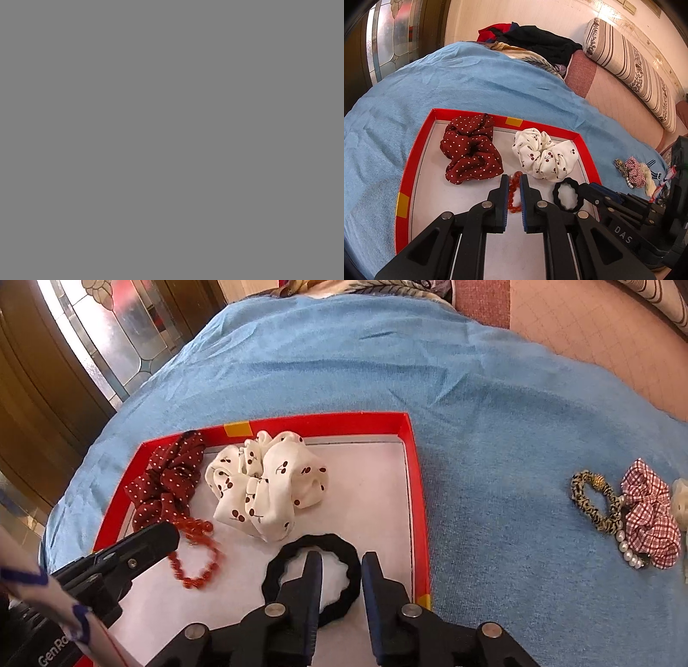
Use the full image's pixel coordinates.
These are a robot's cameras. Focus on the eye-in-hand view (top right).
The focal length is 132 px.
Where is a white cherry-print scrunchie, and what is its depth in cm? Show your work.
Position in the image: (544, 153)
Opposite edges: (512, 144), (574, 166)
Size in pixels = sqrt((574 - 512)^2 + (166 - 144)^2) = 66 px
True size: about 8.4 cm
Distance from the camera = focal length * true size / size in pixels = 132 * 8.4 / 66 = 16.8 cm
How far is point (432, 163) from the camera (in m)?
0.140
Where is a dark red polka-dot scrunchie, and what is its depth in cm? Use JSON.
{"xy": [471, 150], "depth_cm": 14.2}
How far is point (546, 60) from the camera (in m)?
0.455
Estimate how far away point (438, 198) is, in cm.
12.0
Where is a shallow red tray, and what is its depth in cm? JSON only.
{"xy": [410, 159], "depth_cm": 11.3}
